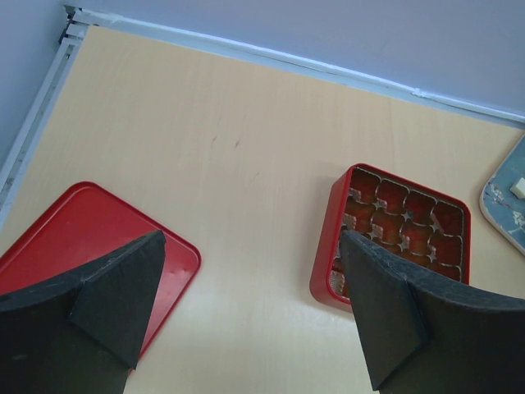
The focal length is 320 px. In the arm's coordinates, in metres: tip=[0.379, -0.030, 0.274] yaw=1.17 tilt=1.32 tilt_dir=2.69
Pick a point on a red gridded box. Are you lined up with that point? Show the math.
Red gridded box: at (422, 225)
Spot straight below the gripper: (215, 304)
Error right in the image: about 0.269 m
Error up in the image: about 0.102 m
Image right, in the arm's axes = (cos(yaw), sin(yaw)) = (cos(1.17), sin(1.17)) = (0.390, 0.921)
Image up, in the arm's axes = (-sin(yaw), cos(yaw)) = (-0.921, 0.390)
Move = error right * image right + error up * image up = 0.269 * (0.390, 0.921) + 0.102 * (-0.921, 0.390) = (0.011, 0.288) m
Goal = tip + move = (0.379, -0.030) + (0.011, 0.288) = (0.390, 0.258) m
Length of the move = sqrt(0.011^2 + 0.288^2) = 0.288 m
Lined up (within 0.02 m)? 0.288 >= 0.02, so no
